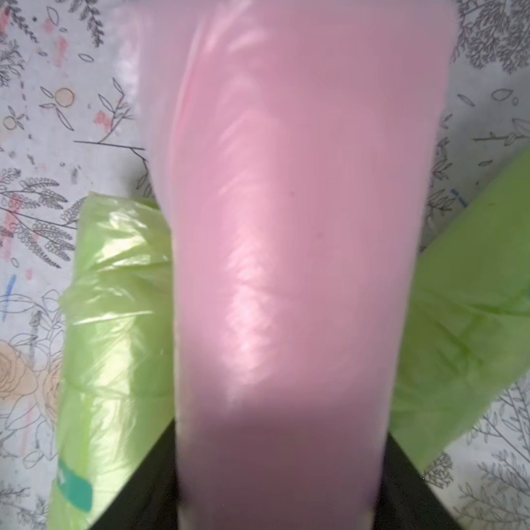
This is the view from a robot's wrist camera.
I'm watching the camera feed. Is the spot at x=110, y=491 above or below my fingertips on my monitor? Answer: below
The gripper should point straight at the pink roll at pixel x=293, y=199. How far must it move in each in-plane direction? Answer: right by 0.003 metres and up by 0.069 metres
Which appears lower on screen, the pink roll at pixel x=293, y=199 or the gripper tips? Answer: the gripper tips
